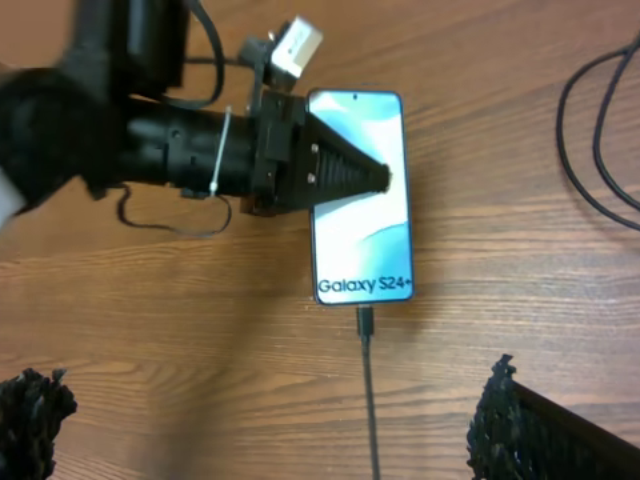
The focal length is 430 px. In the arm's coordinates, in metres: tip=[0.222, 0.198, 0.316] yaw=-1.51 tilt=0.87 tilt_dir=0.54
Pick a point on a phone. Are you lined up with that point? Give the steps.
Phone: at (363, 247)
Spot straight below the gripper: (460, 386)
Offset right in the image ≈ -0.040 m
Offset up in the image ≈ 0.097 m
Image right, in the arm's axes = (cos(yaw), sin(yaw)) = (cos(-1.51), sin(-1.51)) = (0.061, -0.998)
Image up, in the arm's axes = (-sin(yaw), cos(yaw)) = (0.998, 0.061)
Move = offset right × image right + offset up × image up = -0.040 × (0.061, -0.998) + 0.097 × (0.998, 0.061) = (0.094, 0.046) m
Target = tip + move = (0.222, 0.198) + (0.094, 0.046) = (0.316, 0.244) m
Distance to move = √(0.094² + 0.046²) = 0.105 m
Lined up (within 0.02 m)? 0.105 ≥ 0.02, so no
